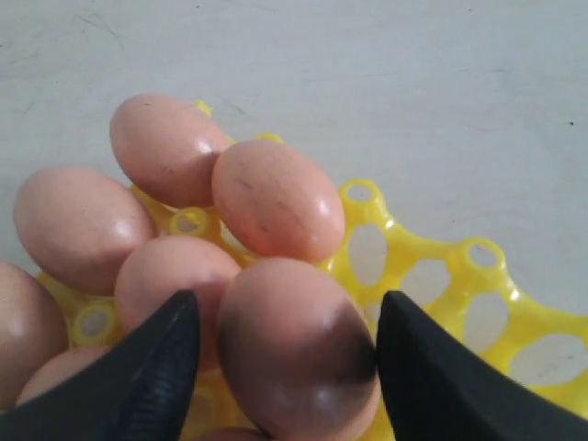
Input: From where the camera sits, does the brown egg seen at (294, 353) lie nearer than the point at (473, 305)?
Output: Yes
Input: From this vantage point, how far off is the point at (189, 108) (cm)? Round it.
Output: 18
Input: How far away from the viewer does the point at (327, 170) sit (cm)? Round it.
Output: 24
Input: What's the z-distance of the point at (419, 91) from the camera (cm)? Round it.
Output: 26
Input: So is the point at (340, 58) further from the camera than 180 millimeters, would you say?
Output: Yes
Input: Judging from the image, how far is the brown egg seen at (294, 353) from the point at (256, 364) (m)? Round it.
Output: 0.01
